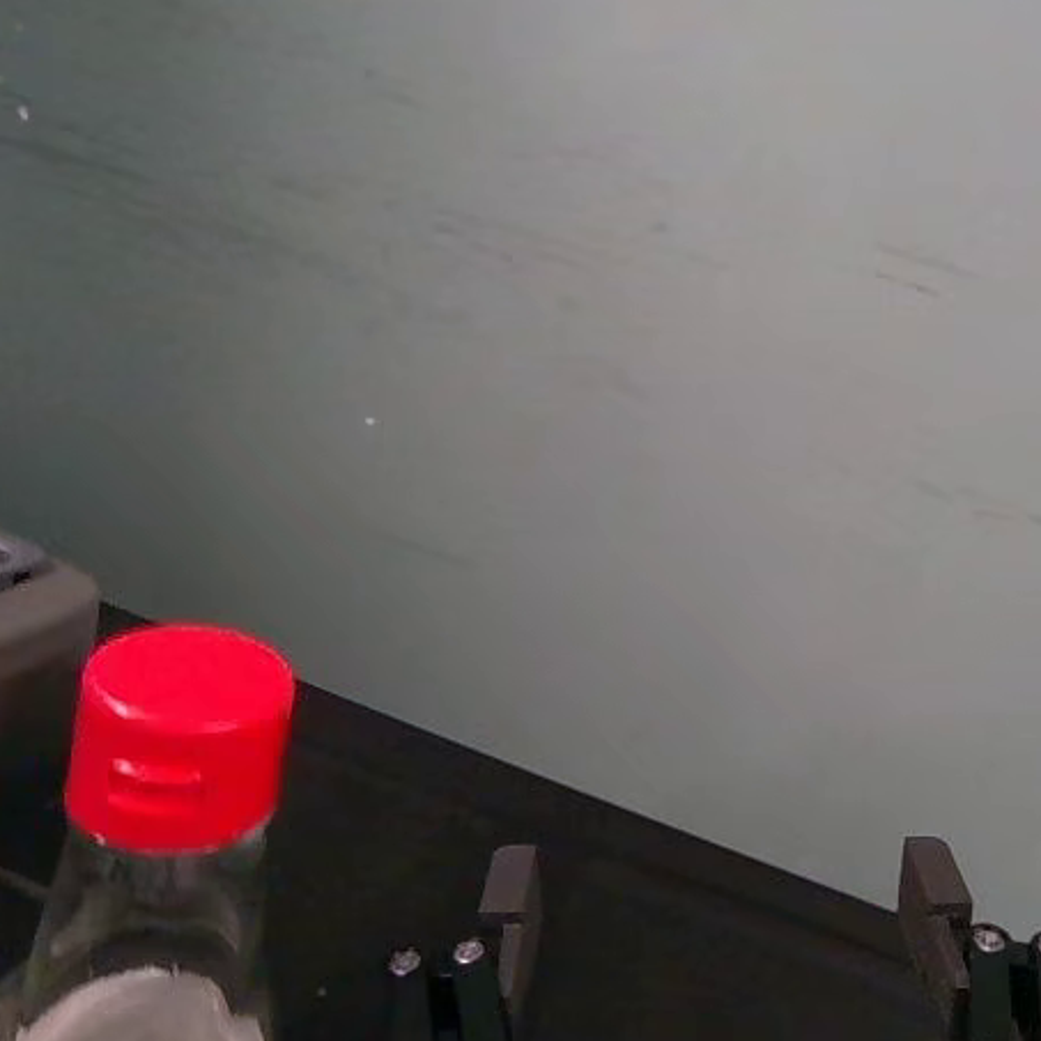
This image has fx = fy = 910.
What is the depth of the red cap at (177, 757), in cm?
13.6
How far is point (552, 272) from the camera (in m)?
0.65
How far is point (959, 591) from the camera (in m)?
0.66
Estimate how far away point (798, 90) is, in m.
0.58
